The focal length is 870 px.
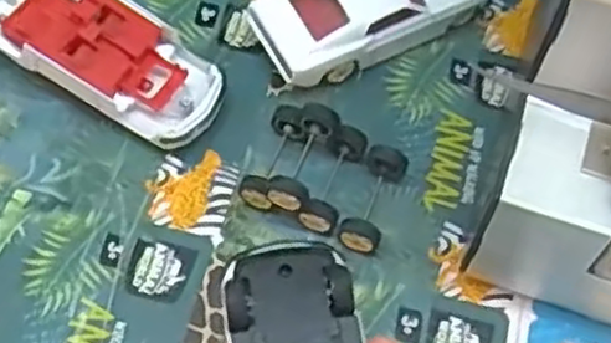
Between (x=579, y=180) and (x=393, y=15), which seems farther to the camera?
(x=393, y=15)

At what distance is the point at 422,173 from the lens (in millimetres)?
434

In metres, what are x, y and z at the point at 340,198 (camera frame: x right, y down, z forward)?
(0.017, 0.013, 0.422)

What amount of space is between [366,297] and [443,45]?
0.155 m

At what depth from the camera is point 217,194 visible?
42.6 cm

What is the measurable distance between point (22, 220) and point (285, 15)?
0.164 m

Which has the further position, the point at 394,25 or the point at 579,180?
the point at 394,25

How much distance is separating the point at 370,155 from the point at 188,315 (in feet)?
0.381

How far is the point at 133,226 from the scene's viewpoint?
1.358 feet

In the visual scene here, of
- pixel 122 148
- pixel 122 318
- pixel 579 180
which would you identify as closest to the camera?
pixel 579 180

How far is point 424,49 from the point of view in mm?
472

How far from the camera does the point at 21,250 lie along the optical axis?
406 millimetres

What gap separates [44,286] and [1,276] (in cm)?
2.0

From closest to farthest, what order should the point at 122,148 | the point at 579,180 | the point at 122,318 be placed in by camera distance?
the point at 579,180, the point at 122,318, the point at 122,148

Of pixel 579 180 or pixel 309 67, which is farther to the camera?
pixel 309 67

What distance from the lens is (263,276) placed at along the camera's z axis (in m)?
0.347

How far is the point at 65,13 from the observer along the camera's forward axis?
1.443 ft

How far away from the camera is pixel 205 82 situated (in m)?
0.435

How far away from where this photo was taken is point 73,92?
1.424ft

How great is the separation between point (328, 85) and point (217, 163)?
2.84 inches

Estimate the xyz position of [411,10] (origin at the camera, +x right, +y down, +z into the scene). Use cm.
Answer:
(5.5, -8.3, 44.9)

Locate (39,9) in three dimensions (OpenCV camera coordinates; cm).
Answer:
(-13.6, -8.3, 44.4)

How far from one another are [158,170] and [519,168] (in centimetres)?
17.8
